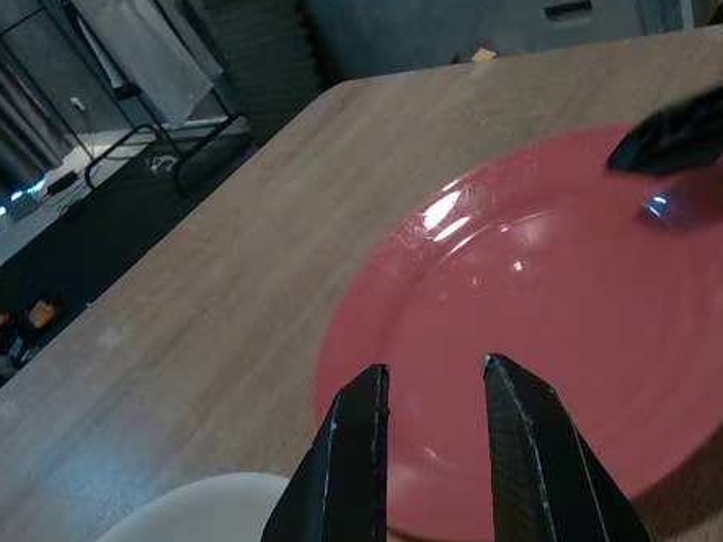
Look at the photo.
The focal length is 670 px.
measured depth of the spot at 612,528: 69mm.
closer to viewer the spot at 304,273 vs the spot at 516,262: The spot at 516,262.
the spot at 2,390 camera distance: 522mm.
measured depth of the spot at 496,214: 345mm.
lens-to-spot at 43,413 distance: 462mm.
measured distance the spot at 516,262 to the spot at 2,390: 419mm.
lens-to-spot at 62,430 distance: 431mm.
